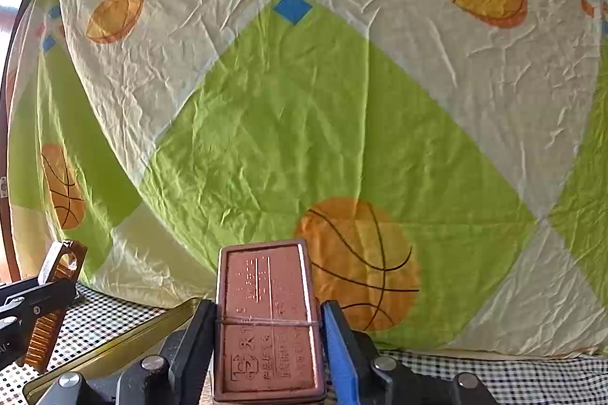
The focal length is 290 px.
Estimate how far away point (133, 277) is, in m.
0.447
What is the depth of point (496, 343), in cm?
27.8
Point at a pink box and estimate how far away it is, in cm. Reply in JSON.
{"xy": [268, 323], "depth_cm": 10.9}
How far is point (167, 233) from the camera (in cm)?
41.3
